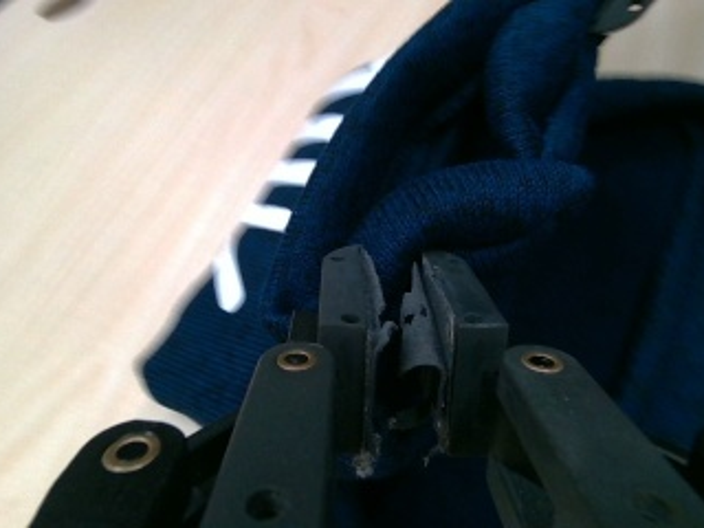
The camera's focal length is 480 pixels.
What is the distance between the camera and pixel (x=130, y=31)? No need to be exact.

~0.37 metres

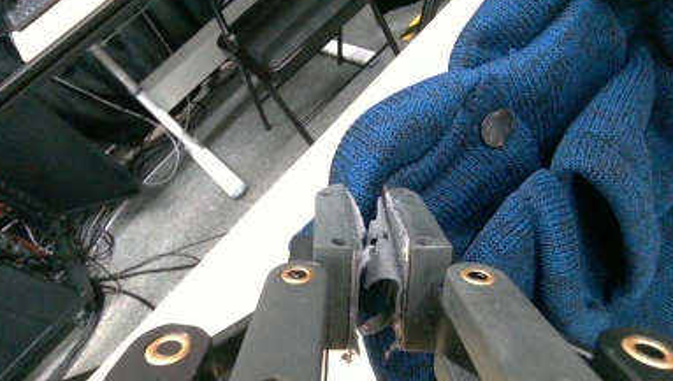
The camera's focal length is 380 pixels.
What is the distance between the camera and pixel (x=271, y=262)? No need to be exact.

~0.37 metres

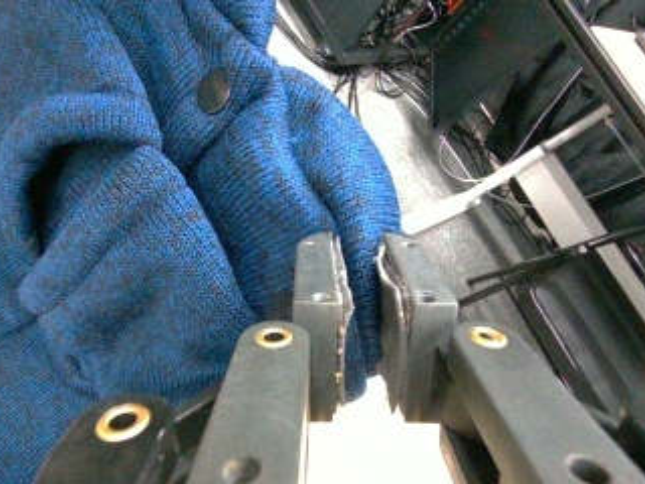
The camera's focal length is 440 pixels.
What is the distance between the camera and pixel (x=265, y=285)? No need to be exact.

~0.10 metres

